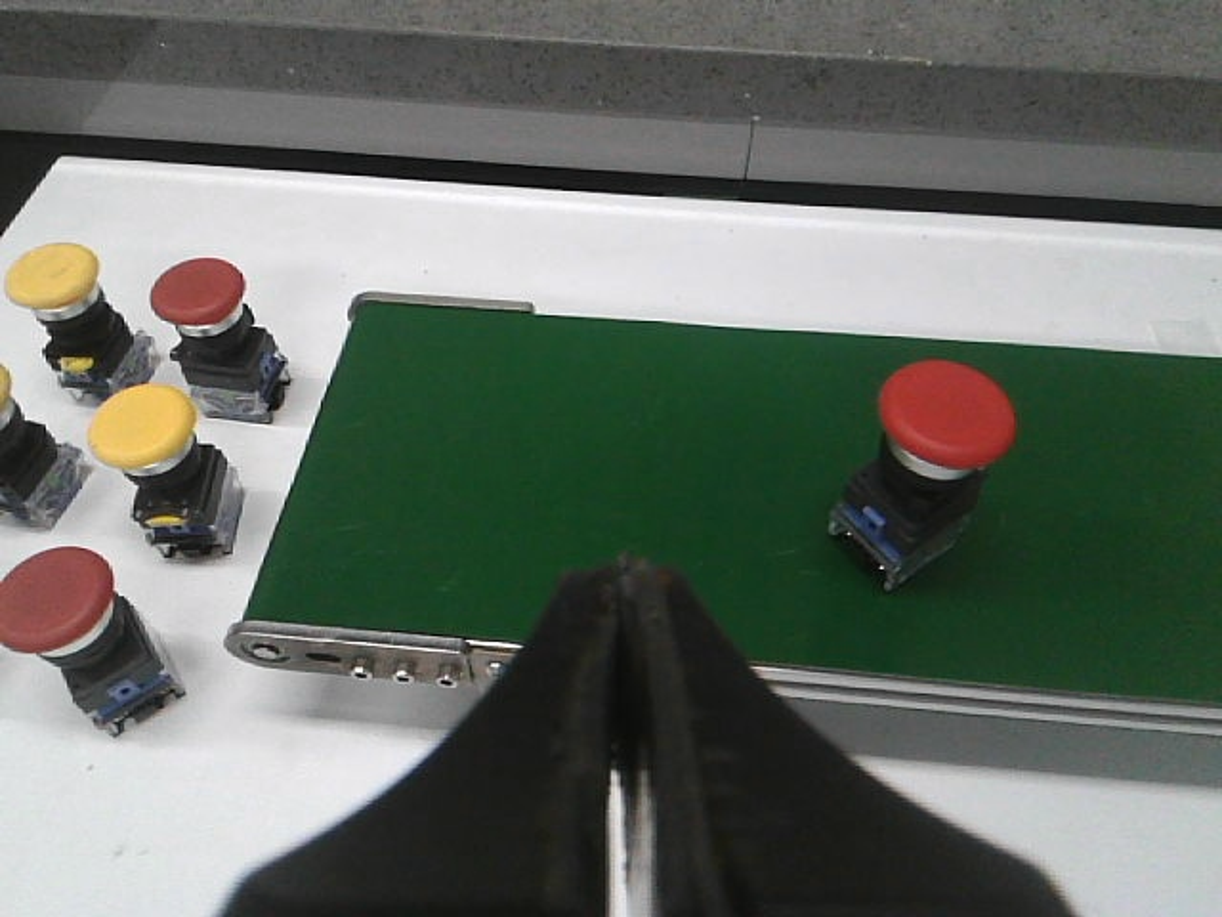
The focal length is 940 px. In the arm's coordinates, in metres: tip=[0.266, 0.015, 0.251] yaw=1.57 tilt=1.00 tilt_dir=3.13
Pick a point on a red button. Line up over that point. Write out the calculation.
Red button: at (944, 409)
Going straight down, the gripper lands: below the image
Offset right in the image ≈ 0.106 m
Offset up in the image ≈ 0.132 m
Image right, in the arm's axes = (cos(yaw), sin(yaw)) = (cos(1.57), sin(1.57)) = (0.001, 1.000)
Image up, in the arm's axes = (-sin(yaw), cos(yaw)) = (-1.000, 0.001)
Move = offset right × image right + offset up × image up = 0.106 × (0.001, 1.000) + 0.132 × (-1.000, 0.001) = (-0.132, 0.106) m
Target = tip + move = (0.266, 0.015) + (-0.132, 0.106) = (0.134, 0.121) m
Length of the move = √((-0.132)² + 0.106²) = 0.169 m
Lined up before the move (within 0.02 m)? 0.169 ≥ 0.02, so no
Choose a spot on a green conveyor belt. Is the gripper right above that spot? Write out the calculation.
Green conveyor belt: at (493, 449)
Going straight down, the gripper lands: below the image
Offset right in the image ≈ -0.036 m
Offset up in the image ≈ 0.162 m
Image right, in the arm's axes = (cos(yaw), sin(yaw)) = (cos(1.57), sin(1.57)) = (0.001, 1.000)
Image up, in the arm's axes = (-sin(yaw), cos(yaw)) = (-1.000, 0.001)
Move = offset right × image right + offset up × image up = -0.036 × (0.001, 1.000) + 0.162 × (-1.000, 0.001) = (-0.162, -0.036) m
Target = tip + move = (0.266, 0.015) + (-0.162, -0.036) = (0.104, -0.021) m
Length of the move = √((-0.162)² + (-0.036)²) = 0.166 m
Lined up (within 0.02 m)? 0.166 ≥ 0.02, so no
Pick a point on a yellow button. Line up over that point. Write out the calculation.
Yellow button: at (142, 428)
Going straight down, the gripper lands: below the image
Offset right in the image ≈ -0.165 m
Offset up in the image ≈ 0.163 m
Image right, in the arm's axes = (cos(yaw), sin(yaw)) = (cos(1.57), sin(1.57)) = (0.001, 1.000)
Image up, in the arm's axes = (-sin(yaw), cos(yaw)) = (-1.000, 0.001)
Move = offset right × image right + offset up × image up = -0.165 × (0.001, 1.000) + 0.163 × (-1.000, 0.001) = (-0.163, -0.165) m
Target = tip + move = (0.266, 0.015) + (-0.163, -0.165) = (0.103, -0.150) m
Length of the move = √((-0.163)² + (-0.165)²) = 0.232 m
Lined up before the move (within 0.02 m)? 0.232 ≥ 0.02, so no
